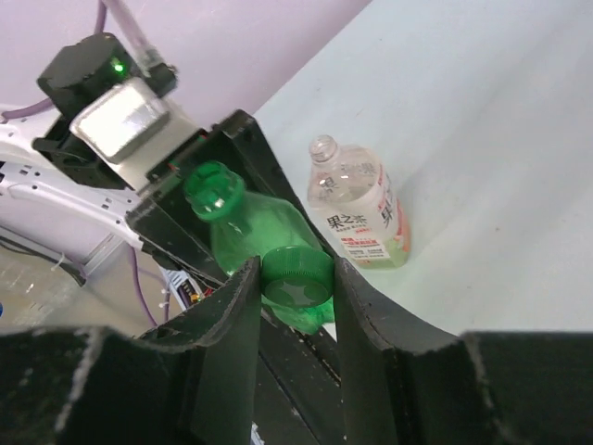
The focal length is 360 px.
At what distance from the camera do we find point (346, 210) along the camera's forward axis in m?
0.38

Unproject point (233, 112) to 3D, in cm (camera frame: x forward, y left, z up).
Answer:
(23.8, 4.4, 7.4)

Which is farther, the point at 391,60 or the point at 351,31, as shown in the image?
the point at 351,31

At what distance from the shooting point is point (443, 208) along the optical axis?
50.5cm

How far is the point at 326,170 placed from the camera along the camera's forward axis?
35.7cm

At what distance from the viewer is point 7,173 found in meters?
0.45

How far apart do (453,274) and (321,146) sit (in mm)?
246

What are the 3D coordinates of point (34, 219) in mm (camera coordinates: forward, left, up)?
(724, 538, 12)

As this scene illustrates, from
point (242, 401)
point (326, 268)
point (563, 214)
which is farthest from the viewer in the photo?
point (563, 214)

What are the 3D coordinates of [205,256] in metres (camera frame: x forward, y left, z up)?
(0.244, 0.064, -0.021)

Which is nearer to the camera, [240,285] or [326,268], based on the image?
[240,285]

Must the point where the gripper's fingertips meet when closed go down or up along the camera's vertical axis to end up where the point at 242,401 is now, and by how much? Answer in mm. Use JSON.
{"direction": "down", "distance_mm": 31}

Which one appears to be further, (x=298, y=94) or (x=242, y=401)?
(x=298, y=94)

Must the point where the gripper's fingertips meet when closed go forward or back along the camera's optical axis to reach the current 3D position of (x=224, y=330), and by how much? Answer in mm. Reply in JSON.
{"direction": "back", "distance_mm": 71}

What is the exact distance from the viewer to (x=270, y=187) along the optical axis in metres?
0.25

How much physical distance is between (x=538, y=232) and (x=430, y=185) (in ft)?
0.50

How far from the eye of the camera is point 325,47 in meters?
0.83

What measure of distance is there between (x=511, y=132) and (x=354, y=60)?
14.88 inches

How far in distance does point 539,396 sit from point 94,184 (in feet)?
1.23

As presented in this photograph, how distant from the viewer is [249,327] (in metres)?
0.11

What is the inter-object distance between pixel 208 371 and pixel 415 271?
0.45m

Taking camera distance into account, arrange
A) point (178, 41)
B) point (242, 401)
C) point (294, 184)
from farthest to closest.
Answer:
1. point (178, 41)
2. point (294, 184)
3. point (242, 401)

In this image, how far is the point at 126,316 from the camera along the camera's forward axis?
68.1 cm

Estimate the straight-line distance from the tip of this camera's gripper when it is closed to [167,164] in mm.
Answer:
135

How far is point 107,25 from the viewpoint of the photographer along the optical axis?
0.62 metres

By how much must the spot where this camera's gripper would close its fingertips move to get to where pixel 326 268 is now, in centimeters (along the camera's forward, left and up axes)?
(-1.1, -1.1, 0.0)

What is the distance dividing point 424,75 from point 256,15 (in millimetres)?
380
